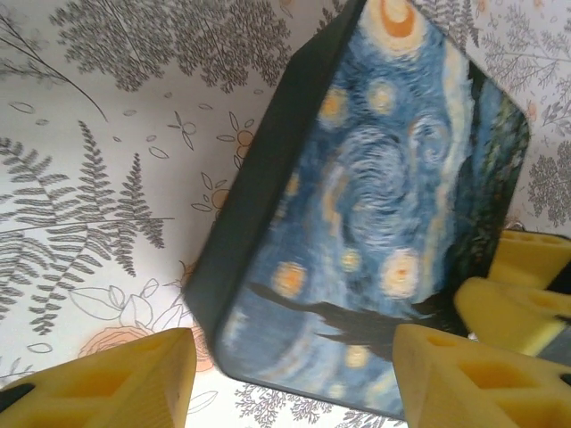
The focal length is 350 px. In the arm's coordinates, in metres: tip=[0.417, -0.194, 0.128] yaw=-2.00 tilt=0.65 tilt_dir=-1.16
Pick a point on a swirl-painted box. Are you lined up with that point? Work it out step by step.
Swirl-painted box: at (368, 202)
Where the gripper would land, going straight down: (252, 313)
Offset right in the image ~ 0.050 m
Offset up in the image ~ 0.039 m
Image right, in the arm's axes = (cos(yaw), sin(yaw)) = (cos(-2.00), sin(-2.00)) = (-0.416, -0.909)
Image up, in the arm's axes = (-sin(yaw), cos(yaw)) = (0.909, -0.416)
Move = offset right * image right + offset up * image up = 0.050 * (-0.416, -0.909) + 0.039 * (0.909, -0.416) = (0.015, -0.062) m
New position = tip + move = (0.417, -0.194) + (0.015, -0.062) = (0.432, -0.256) m
Distance to move = sqrt(0.015**2 + (-0.062)**2) = 0.064 m
Lined up (within 0.02 m)? 0.064 >= 0.02, so no
